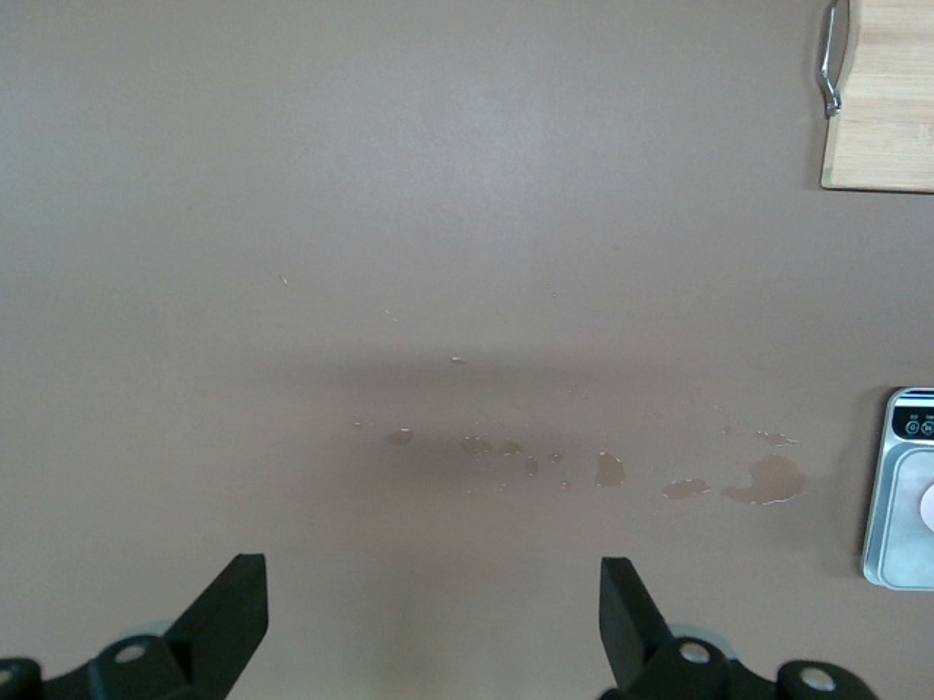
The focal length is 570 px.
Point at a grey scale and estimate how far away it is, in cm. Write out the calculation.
Position in the image: (908, 489)
Endpoints: (897, 391), (897, 589)
Apparent size = 589 - 391 = 198 px
True size ≈ 19.3 cm
Distance from the camera = focal length · true size / apparent size = 570 · 19.3 / 198 = 55.6 cm
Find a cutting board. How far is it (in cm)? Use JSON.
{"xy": [879, 95], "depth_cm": 47.8}
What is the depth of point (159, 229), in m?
0.521
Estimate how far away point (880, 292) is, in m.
0.520
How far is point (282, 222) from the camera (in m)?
0.518
